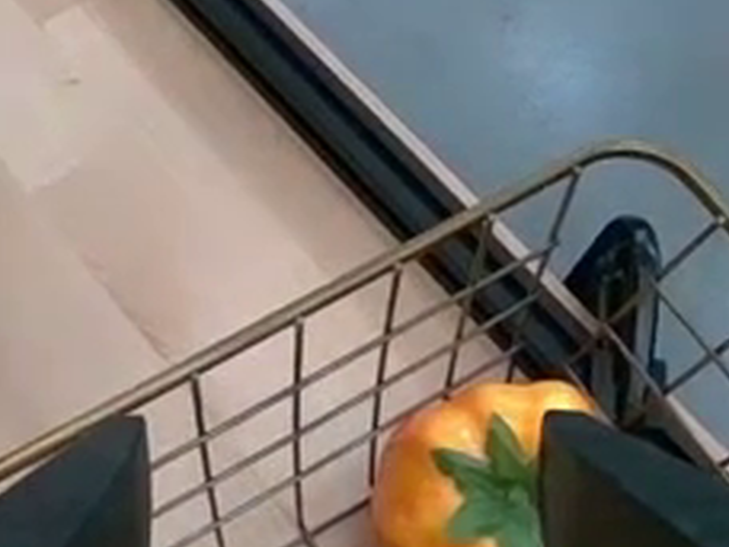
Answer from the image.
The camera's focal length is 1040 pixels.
| z offset the orange pepper located at x=487, y=510 from pixel x=27, y=516 | 22.1 cm. |
| pixel x=4, y=449-pixel x=228, y=161 closer to camera | Pixel x=4, y=449. |
| pixel x=155, y=27 depth from viewpoint | 43.2 cm. |
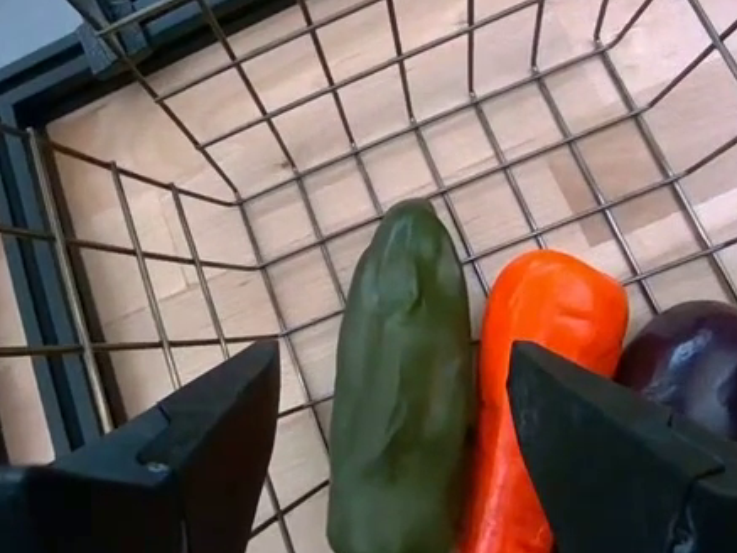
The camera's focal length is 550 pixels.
| the orange carrot located at x=554, y=304 depth from viewpoint | 15.9 cm. |
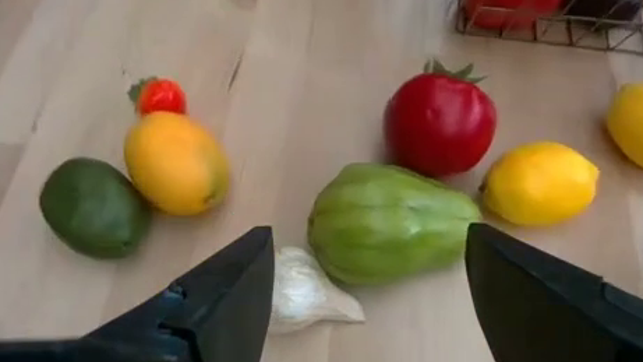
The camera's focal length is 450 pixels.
| the avocado located at x=94, y=208 depth from viewpoint | 26.1 cm. |
